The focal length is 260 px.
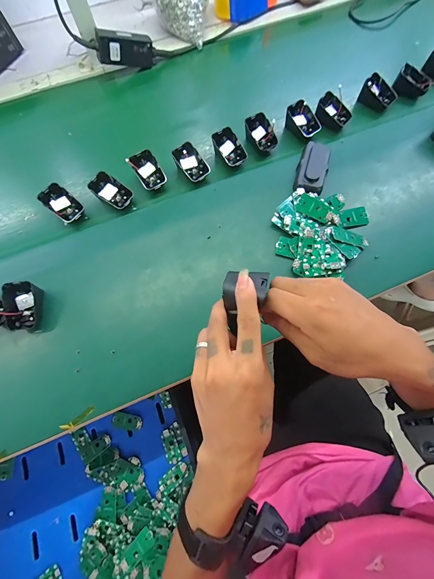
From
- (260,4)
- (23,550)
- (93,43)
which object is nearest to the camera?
(23,550)

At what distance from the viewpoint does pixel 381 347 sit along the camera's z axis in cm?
20.7

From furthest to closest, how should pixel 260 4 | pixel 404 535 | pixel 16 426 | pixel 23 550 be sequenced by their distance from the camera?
pixel 260 4 → pixel 23 550 → pixel 16 426 → pixel 404 535

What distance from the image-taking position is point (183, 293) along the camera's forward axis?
16.62 inches

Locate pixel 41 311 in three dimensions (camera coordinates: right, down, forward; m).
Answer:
(-0.266, 0.033, 0.400)

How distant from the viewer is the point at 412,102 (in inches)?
22.23

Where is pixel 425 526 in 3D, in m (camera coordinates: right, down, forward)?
(0.233, 0.265, 0.295)

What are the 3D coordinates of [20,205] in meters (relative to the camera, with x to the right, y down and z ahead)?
(-0.363, -0.154, 0.486)

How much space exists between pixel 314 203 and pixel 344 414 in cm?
40.9

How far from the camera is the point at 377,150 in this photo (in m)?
0.514

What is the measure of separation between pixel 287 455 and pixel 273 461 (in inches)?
1.05

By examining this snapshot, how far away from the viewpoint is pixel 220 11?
65.5cm

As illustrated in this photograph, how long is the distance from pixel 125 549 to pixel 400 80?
3.473 feet

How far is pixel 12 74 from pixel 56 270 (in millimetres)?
543

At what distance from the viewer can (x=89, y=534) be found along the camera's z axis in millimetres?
498

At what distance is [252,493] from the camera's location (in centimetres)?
44.6

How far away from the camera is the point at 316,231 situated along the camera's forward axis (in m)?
0.441

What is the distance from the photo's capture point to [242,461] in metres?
0.215

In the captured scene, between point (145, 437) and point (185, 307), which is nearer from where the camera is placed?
point (185, 307)

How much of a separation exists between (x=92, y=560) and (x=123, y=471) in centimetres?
14.6

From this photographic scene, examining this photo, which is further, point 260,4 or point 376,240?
point 260,4

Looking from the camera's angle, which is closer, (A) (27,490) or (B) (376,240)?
(B) (376,240)

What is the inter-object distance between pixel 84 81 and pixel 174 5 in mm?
261
